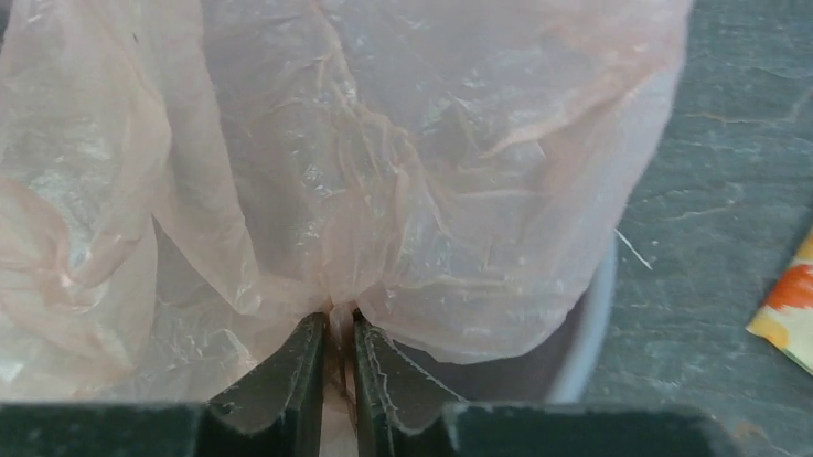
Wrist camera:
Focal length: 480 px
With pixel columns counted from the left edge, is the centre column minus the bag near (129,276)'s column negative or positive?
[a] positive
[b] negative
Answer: [a]
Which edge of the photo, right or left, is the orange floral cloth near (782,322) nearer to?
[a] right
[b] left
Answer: [a]
